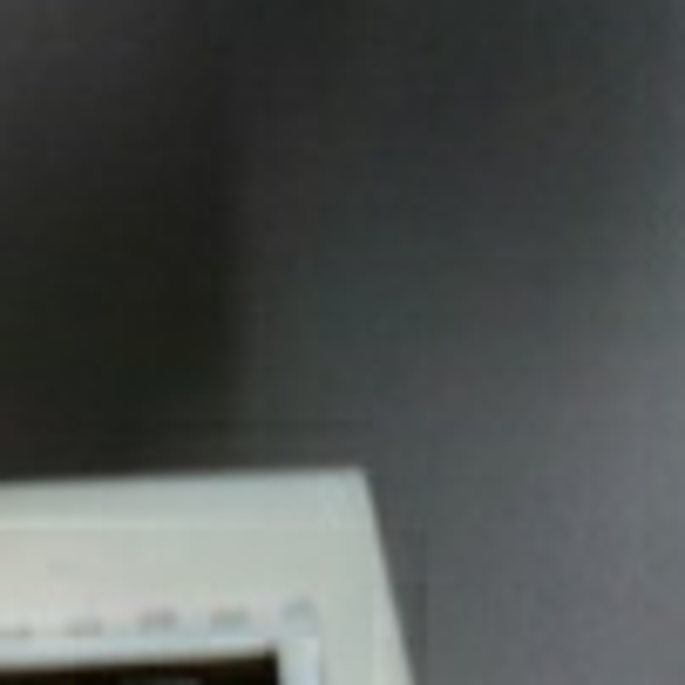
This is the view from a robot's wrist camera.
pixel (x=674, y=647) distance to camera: 12.6 centimeters
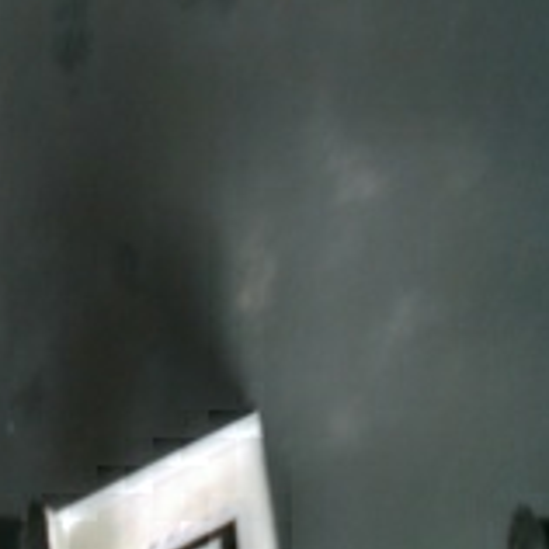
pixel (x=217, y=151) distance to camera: 13.3 centimeters
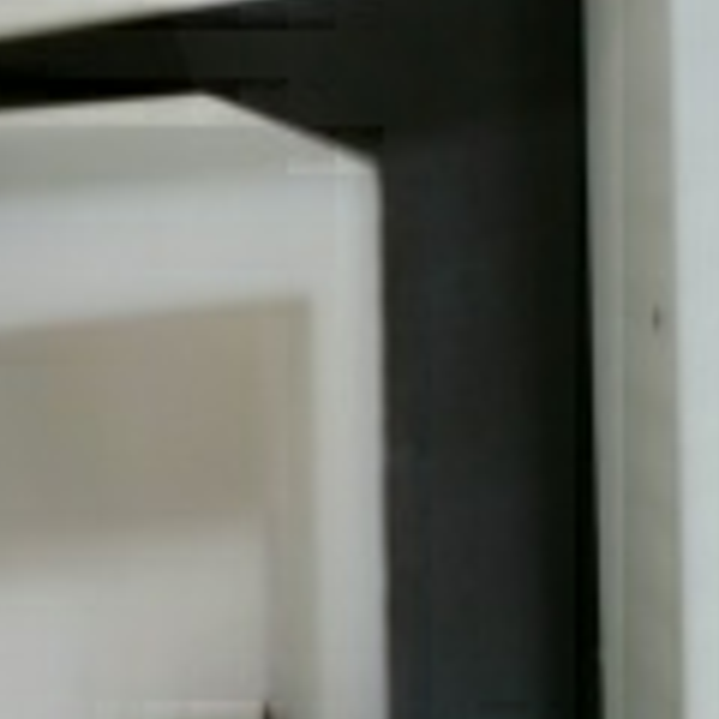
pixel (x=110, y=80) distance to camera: 16.5 centimeters
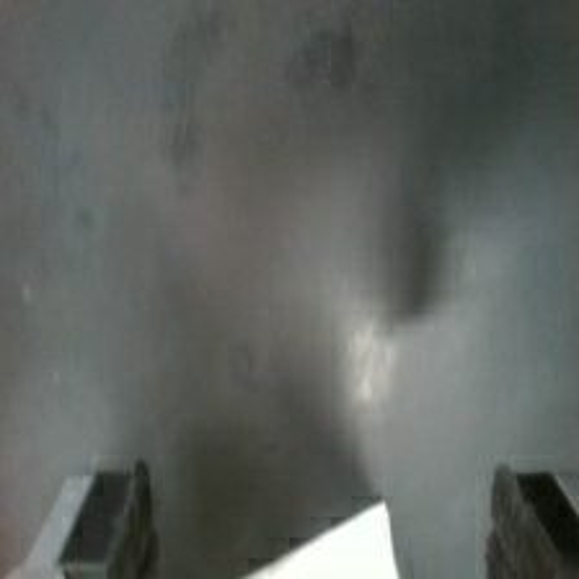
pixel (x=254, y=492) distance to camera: 11.1 centimeters
